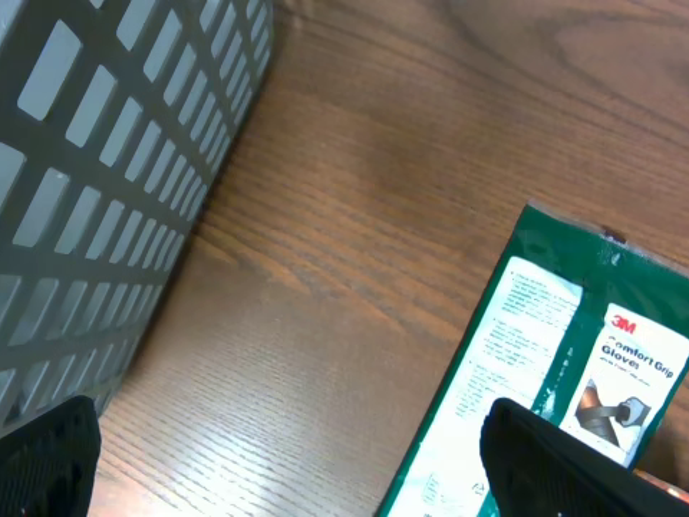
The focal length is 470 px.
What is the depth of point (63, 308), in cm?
18.5
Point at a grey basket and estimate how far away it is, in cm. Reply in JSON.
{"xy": [22, 193], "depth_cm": 13.2}
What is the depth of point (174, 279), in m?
0.356
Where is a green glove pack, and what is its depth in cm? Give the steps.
Pixel: (593, 313)
Edges: (456, 354), (645, 445)
Span in the image = √((645 − 456)² + (445 − 354)²) = 210 px
Actual span ≈ 13.2 cm
Depth = focal length × actual span ÷ span in the image = 470 × 13.2 ÷ 210 = 29.5 cm
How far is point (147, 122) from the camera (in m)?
0.186
